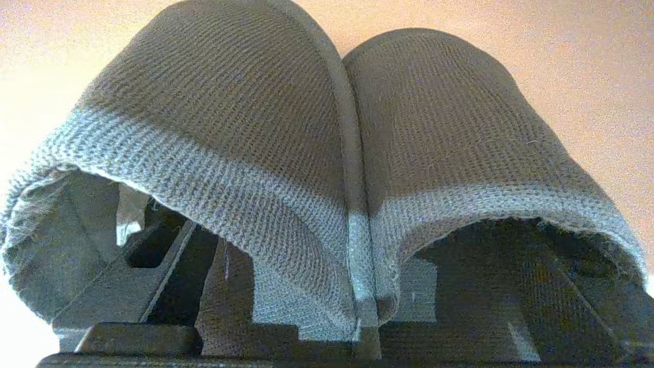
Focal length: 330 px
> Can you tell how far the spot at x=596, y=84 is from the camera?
7.6 in
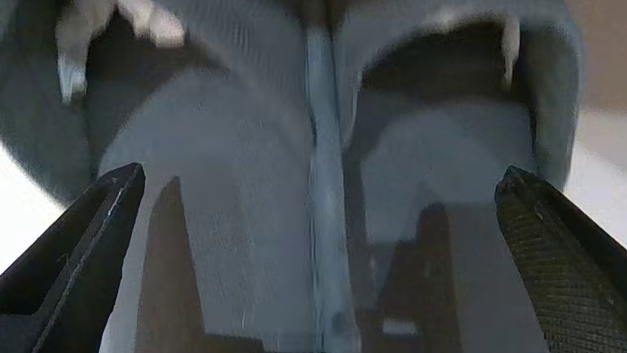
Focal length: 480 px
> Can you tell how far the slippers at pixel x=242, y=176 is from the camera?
5.3 in
